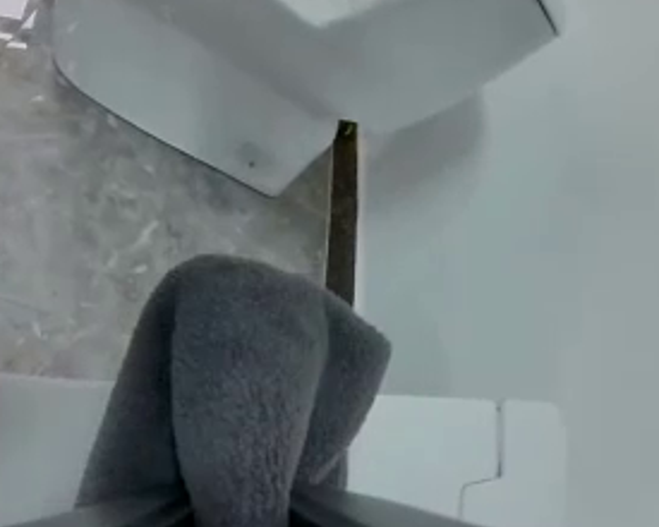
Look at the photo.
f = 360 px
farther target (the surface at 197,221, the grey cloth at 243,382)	the surface at 197,221
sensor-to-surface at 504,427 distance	9 in
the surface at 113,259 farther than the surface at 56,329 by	4 in
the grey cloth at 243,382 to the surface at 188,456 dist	1 in
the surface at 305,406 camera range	4 in
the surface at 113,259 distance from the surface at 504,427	22 in
